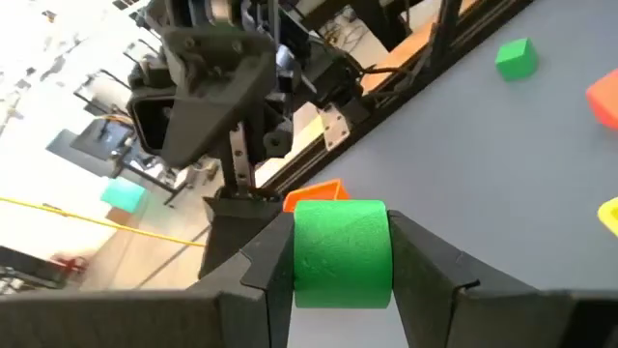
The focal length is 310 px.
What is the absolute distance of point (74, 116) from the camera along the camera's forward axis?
14.199 ft

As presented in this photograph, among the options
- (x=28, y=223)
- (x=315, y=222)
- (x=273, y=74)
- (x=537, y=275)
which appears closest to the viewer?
(x=315, y=222)

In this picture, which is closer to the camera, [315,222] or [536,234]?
[315,222]

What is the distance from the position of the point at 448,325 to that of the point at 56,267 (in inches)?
228.48

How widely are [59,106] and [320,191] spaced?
5.215m

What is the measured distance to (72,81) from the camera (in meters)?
4.238

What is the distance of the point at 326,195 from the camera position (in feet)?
1.458

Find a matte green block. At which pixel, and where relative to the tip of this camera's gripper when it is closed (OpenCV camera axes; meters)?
(340,253), offset (-0.001, 0.004, -0.016)

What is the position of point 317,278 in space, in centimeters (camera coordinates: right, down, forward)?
(0.2, 3.0, 9.4)

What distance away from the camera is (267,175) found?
695 millimetres

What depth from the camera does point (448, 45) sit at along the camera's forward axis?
45.3cm

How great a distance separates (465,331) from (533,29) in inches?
18.33

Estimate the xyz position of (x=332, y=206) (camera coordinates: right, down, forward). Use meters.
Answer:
(0.007, 0.010, 0.106)

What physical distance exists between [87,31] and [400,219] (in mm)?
5571

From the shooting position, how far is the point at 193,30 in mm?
161

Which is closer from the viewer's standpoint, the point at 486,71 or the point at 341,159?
the point at 486,71

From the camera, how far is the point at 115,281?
455.6 centimetres

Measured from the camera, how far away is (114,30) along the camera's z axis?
438.1 centimetres
